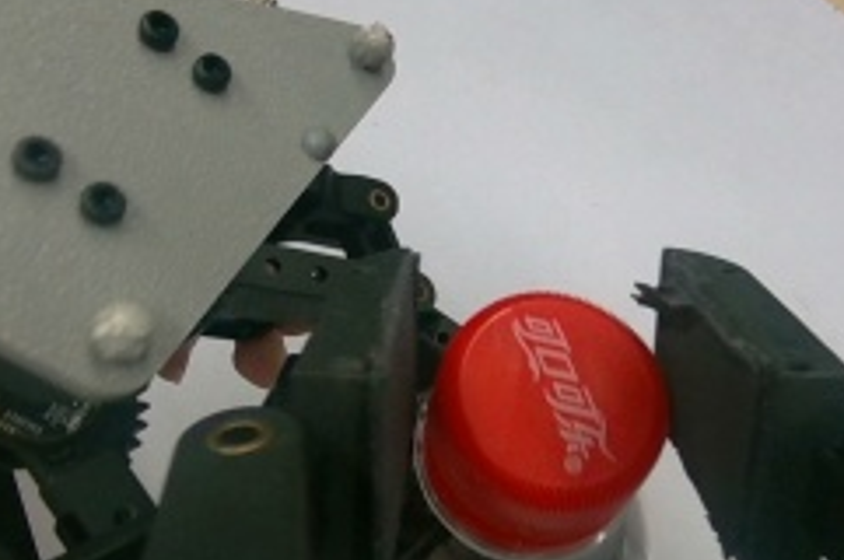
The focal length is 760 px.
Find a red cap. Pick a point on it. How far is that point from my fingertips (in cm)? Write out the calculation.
Where the fingertips would meet: pixel (531, 309), depth ≈ 11.2 cm
Red cap: pixel (537, 425), depth ≈ 10.4 cm
Ahead = object depth - fingertip depth = 10.4 - 11.2 = -0.8 cm
Right of the fingertips ≈ 0.0 cm
Down from the fingertips ≈ 1.5 cm
Distance = √(ahead² + right² + down²) = √((-0.8)² + 0.0² + 1.5²) = 1.7 cm
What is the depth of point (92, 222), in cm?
6.6
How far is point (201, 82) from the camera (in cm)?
7.3
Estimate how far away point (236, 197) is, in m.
0.073
